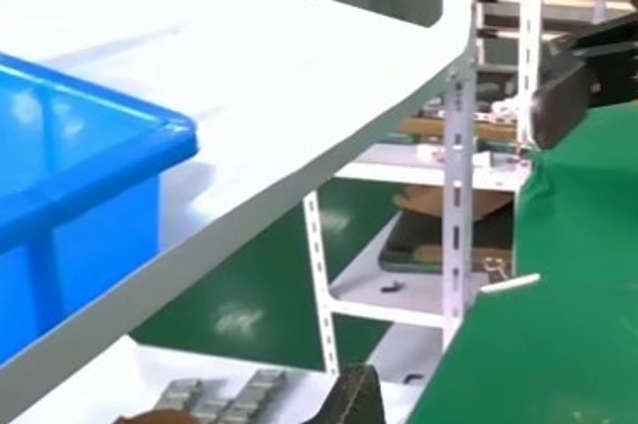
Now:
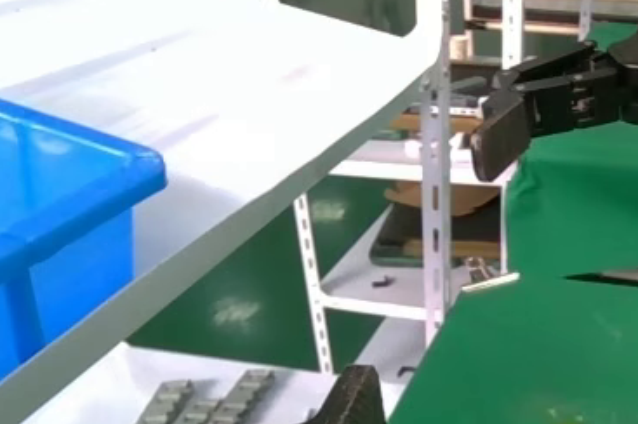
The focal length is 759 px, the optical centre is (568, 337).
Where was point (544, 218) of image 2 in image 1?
[558, 223]
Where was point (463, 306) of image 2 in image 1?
[482, 307]
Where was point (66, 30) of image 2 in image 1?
[86, 10]
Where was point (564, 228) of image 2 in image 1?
[578, 234]
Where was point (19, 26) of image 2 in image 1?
[38, 5]
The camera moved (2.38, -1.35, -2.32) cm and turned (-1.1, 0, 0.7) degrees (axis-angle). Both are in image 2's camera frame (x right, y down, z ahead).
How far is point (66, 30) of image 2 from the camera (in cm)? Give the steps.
Match in image 1: (86, 10)
Lens distortion: too large to triangulate
Depth by eye: about 57.6 cm
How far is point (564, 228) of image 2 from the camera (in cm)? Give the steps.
Match in image 1: (578, 234)
Lens distortion: small
Corrected for the turn = (578, 234) rotated by (1.1, 0, -0.7) degrees = (577, 219)
Parallax in x = 577 - 564 = 13 px
Pixels from centre = 577 - 568 = 9 px
Depth = (focal length * move right - pixels from centre * move ahead) / parallax = (759 * 2.38 - 9 * (-2.32)) / 13 = (1806.42 - (-20.88)) / 13 = 1827.3 / 13 = 140.6 cm
